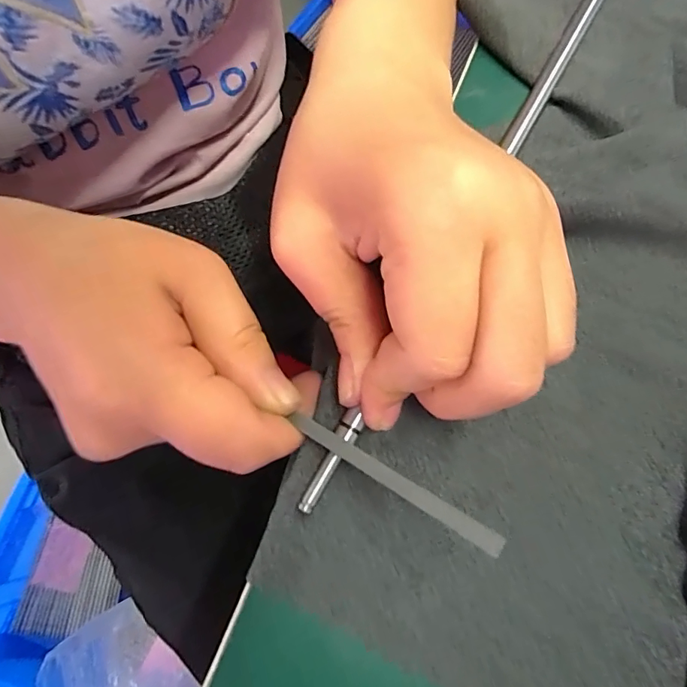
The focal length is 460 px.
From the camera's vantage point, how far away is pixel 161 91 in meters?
0.24

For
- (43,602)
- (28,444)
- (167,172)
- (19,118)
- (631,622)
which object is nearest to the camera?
(631,622)

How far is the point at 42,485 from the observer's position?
14.07 inches

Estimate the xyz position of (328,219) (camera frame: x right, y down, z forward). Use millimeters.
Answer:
(-4, -34, 127)

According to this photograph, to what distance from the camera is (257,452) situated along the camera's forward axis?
0.436 feet

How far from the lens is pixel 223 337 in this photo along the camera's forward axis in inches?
5.54

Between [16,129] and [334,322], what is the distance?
6.40 inches

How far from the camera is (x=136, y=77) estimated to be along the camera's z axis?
0.21 m

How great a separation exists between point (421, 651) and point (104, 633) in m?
0.62

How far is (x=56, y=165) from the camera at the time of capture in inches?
9.14

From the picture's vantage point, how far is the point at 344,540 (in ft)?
0.45

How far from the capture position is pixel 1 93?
0.17 m

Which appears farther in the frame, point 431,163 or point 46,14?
point 46,14

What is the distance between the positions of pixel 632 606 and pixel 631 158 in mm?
146

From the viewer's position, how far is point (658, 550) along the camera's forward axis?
0.430 feet

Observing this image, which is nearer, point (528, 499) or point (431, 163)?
point (431, 163)

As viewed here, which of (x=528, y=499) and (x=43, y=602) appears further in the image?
(x=43, y=602)

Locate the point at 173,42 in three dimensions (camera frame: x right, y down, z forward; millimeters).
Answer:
(-73, -130, 201)

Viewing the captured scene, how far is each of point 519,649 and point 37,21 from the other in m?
0.25

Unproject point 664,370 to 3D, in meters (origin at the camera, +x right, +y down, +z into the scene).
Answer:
(0.105, 0.009, 0.146)

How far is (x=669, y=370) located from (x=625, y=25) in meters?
0.15

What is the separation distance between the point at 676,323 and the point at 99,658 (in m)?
0.70

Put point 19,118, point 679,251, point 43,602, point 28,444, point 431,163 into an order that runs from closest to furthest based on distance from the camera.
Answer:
point 431,163, point 679,251, point 19,118, point 28,444, point 43,602
